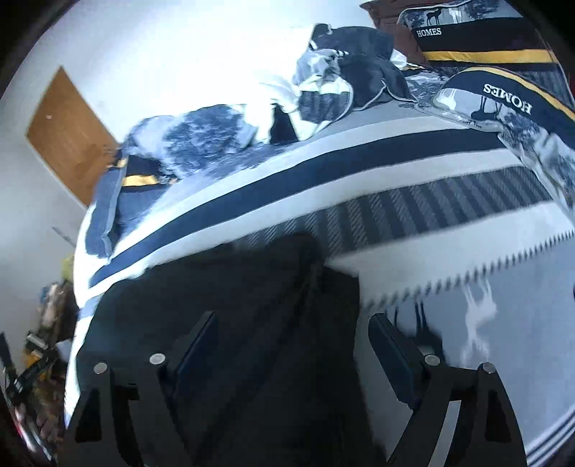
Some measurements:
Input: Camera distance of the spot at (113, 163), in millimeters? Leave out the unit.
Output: 725
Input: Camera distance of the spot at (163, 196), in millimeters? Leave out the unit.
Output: 734
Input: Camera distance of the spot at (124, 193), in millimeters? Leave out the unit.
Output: 702
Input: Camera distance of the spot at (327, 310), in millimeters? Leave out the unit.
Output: 229
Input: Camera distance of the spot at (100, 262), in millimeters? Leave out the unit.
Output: 758
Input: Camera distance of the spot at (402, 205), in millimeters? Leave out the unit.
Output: 290
